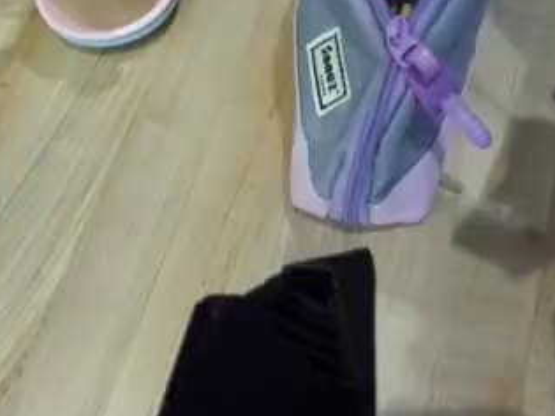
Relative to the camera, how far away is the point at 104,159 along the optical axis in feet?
1.173

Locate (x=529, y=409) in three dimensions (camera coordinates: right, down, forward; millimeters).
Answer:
(114, 92, 277)

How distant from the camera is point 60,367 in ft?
1.033

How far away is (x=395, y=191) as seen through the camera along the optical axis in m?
0.300

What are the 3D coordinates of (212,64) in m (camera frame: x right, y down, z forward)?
(-0.036, -0.081, 0.375)

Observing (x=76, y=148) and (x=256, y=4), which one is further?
(x=256, y=4)

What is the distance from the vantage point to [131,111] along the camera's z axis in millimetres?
368

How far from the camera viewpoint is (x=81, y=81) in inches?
14.95

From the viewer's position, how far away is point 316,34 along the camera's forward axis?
310mm

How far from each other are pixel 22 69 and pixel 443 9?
0.248 meters

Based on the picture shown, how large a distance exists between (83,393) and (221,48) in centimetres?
19.8

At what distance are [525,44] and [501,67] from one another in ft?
0.073

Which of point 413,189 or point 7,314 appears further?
point 7,314

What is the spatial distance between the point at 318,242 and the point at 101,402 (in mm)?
124

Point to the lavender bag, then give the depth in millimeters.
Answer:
(363,108), 266 millimeters

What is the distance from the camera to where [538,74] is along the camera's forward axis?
1.137 feet

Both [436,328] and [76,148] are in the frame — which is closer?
[436,328]

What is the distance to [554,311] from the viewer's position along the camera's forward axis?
29.3cm
